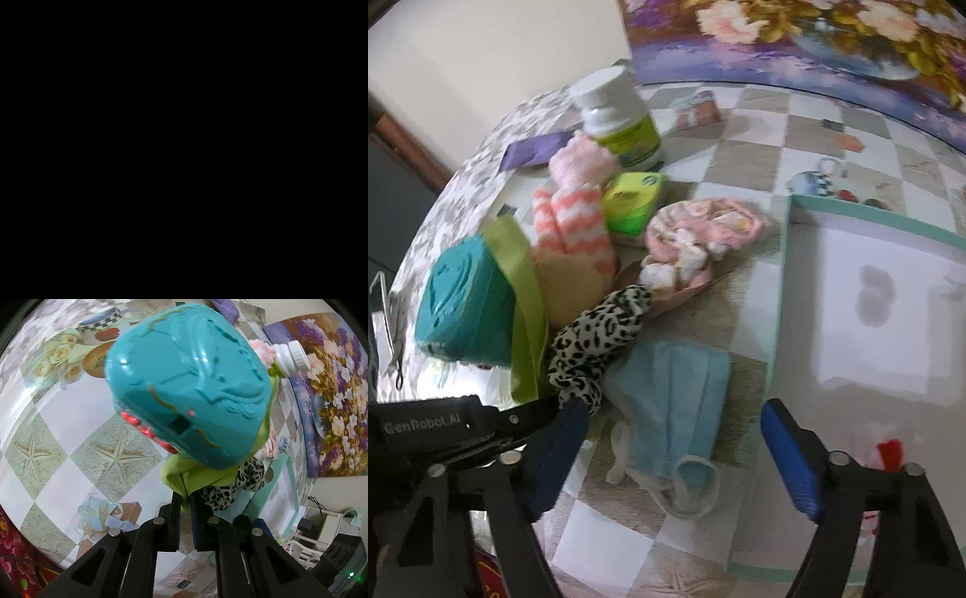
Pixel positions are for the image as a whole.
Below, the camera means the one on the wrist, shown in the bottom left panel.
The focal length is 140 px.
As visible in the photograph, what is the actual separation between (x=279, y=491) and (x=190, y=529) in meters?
0.24

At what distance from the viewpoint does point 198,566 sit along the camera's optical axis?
17.5 cm

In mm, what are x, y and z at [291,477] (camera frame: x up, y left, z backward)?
(-45, -245, -248)

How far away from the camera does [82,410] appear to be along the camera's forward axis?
93mm

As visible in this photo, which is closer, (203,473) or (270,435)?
(203,473)

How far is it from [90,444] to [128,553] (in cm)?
9.1

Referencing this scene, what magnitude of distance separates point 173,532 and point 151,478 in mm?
68

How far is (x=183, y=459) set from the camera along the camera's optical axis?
0.10 m

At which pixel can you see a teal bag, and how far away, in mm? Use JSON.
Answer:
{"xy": [184, 386], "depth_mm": 44}

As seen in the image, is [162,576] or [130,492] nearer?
[130,492]

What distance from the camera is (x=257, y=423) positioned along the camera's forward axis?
64mm

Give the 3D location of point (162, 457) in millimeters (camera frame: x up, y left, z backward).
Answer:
(-1, 21, -135)

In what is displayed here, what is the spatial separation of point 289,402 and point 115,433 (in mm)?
384

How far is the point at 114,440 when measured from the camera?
0.369 feet

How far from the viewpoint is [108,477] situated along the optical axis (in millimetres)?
113

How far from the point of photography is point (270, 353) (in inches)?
5.08

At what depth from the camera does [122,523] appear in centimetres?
12.1

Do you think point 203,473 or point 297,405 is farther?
point 297,405
